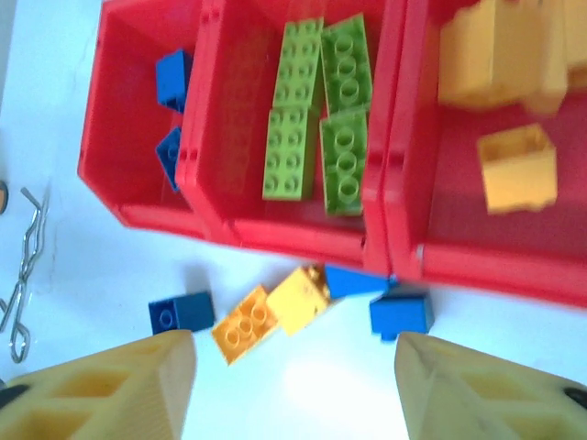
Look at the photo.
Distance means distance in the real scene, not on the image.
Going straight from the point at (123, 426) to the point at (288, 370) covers 9.2 inches.
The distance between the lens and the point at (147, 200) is 12.9 inches.
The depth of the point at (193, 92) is 8.9 inches.
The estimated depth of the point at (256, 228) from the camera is 9.3 inches.
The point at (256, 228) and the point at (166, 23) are 7.4 inches apart.
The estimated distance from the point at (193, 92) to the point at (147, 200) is 5.5 inches.
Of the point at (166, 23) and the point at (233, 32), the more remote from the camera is the point at (166, 23).
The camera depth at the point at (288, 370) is 10.9 inches.
